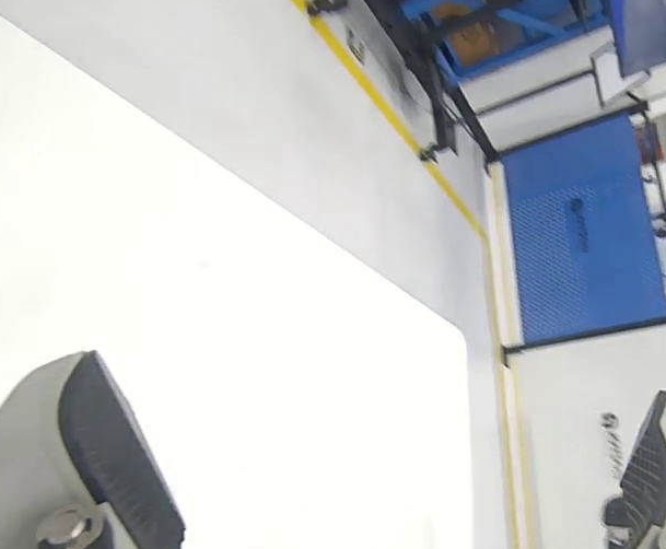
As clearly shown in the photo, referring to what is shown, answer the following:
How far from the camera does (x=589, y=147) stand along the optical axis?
3.633m

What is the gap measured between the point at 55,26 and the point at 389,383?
1098 millimetres

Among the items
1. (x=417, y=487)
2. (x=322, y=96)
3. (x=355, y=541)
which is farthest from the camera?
(x=322, y=96)

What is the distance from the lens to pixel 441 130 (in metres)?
2.894

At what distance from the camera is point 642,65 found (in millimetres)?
2535

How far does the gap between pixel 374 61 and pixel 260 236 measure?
231.0 cm

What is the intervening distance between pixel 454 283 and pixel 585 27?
1.553m

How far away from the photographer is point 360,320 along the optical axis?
0.622 meters

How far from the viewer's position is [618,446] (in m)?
2.901

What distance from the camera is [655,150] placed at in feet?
11.091

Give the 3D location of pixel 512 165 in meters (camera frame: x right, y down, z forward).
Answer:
(1.340, -0.816, 3.961)

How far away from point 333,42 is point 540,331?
2239mm

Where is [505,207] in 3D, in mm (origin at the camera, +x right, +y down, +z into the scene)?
(1280, -504, 3894)

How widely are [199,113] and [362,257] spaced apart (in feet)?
2.744

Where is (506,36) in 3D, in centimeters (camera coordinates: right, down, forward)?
(97.0, -132.0, 304.8)

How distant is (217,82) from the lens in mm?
1651

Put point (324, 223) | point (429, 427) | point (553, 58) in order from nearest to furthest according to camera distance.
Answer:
1. point (429, 427)
2. point (324, 223)
3. point (553, 58)

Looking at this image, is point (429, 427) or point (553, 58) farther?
point (553, 58)

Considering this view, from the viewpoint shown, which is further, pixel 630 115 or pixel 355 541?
pixel 630 115

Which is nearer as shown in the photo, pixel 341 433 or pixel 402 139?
pixel 341 433

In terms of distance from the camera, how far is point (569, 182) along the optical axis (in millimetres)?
3644

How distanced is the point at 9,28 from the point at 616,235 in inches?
142.67

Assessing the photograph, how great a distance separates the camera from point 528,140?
12.572 feet
